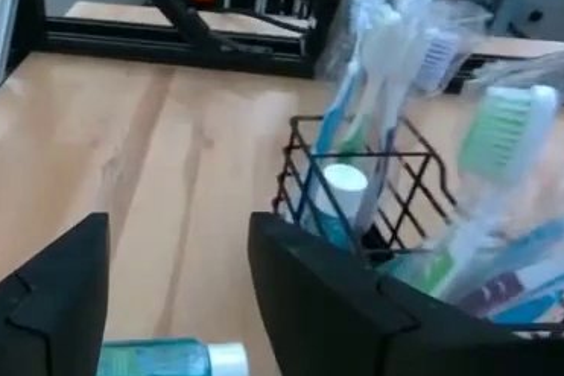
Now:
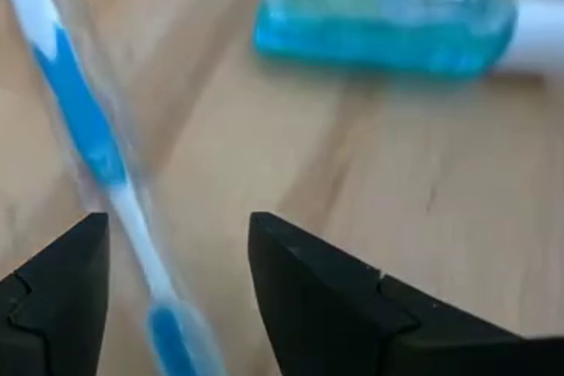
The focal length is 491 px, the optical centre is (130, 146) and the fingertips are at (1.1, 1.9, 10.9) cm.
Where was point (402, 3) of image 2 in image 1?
[152, 362]
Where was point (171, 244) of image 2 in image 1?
out of view
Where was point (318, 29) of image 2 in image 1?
out of view
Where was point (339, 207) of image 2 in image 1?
out of view
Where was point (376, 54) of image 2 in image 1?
out of view
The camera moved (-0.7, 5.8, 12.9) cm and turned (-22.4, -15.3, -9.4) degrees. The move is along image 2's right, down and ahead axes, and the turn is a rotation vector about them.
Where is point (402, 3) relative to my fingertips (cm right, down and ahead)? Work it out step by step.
Same point in image 1: (152, 362)
Lens distortion: small
With the camera's turn undone = (152, 362) rotated by (22.4, 15.3, 9.4) degrees = (262, 173)
Parallax in y = 173 - 3 = 170 px
Pixels from centre = 173 - 146 = 27 px
Depth = (focal length · move down - pixels from centre · move ahead) / parallax = (491 · 5.8 - 27 · 12.9) / 170 = (2847.8 - 348.3) / 170 = 2499.5 / 170 = 14.7 cm
Right of the camera = (x - centre x) · depth / focal length = (402 - 130) · 14.7 / 491 = 8.1 cm
Down from the camera = (y - centre y) · depth / focal length = (3 - 146) · 14.7 / 491 = -4.3 cm
Offset = (right, down, depth) - fingertips = (8.1, -4.3, 14.7) - (1.1, 1.9, 10.9) = (7.0, -6.2, 3.8) cm
Would closing now pinch that exact spot? no
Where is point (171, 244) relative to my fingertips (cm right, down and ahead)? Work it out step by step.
Same point in image 1: out of view, so can't triangulate
Depth by eye ≈ 13.0 cm
Right of the camera = (x - centre x) · depth / focal length = (171 - 130) · 13.0 / 491 = 1.1 cm
Down from the camera = (y - centre y) · depth / focal length = (244 - 146) · 13.0 / 491 = 2.6 cm
Offset = (right, down, depth) - fingertips = (1.1, 2.6, 13.0) - (1.1, 1.9, 10.9) = (0.0, 0.7, 2.1) cm
Would closing now pinch that exact spot? no
